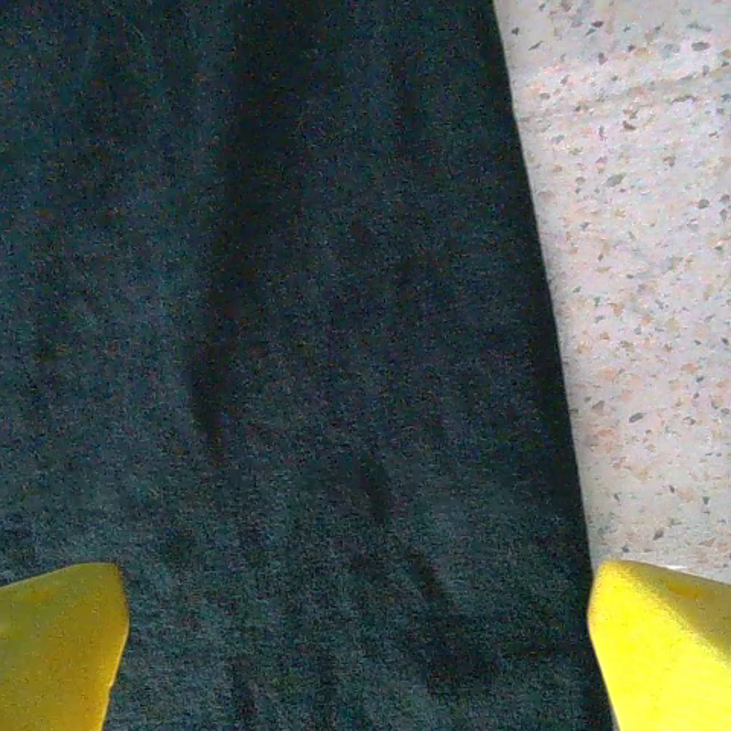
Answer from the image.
Guess how far the dark fabric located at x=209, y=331 is from the lens. I need it in millimeters. A rough figure will do. Reply in plain English.
Measured from the camera, the dark fabric is 173mm away.
sideways offset the dark fabric vs gripper
I need it in millimeters. A rough figure will do. Reply in plain English.
The horizontal offset in the image from the tool tip to the dark fabric is 42mm left.
